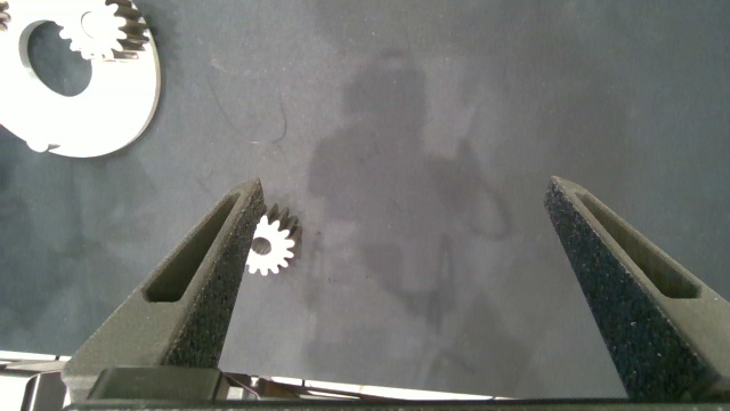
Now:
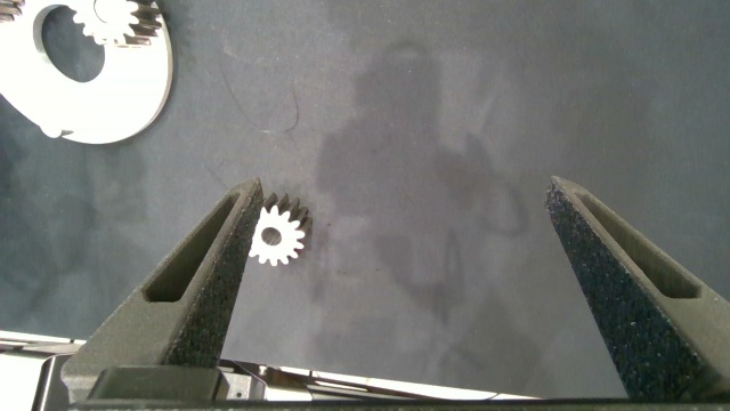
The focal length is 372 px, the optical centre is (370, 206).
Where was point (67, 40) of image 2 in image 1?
[54, 55]
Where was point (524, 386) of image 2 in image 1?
[514, 388]
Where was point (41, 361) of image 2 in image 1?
[26, 379]
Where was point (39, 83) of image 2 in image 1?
[25, 98]
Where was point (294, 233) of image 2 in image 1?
[284, 242]
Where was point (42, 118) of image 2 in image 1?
[28, 132]
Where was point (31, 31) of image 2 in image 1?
[17, 46]
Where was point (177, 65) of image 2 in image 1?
[165, 78]
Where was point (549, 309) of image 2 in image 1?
[536, 312]
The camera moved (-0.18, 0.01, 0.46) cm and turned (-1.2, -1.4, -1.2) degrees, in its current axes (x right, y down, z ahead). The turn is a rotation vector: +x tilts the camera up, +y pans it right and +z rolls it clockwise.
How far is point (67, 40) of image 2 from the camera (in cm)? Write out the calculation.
Same point in image 1: (54, 55)
Lens distortion: small
With the camera's turn undone = (54, 55) rotated by (1.2, 1.4, 1.2) degrees = (70, 43)
Shift in x = 70 − 67 = 3 px, too small to triangulate
Depth ≈ 26.5 cm
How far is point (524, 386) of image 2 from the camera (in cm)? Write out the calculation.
Same point in image 1: (514, 388)
Lens distortion: small
With the camera's turn undone = (514, 388) rotated by (1.2, 1.4, 1.2) degrees = (519, 383)
Shift in x = 519 − 524 = -5 px, too small to triangulate
Depth ≈ 35.3 cm
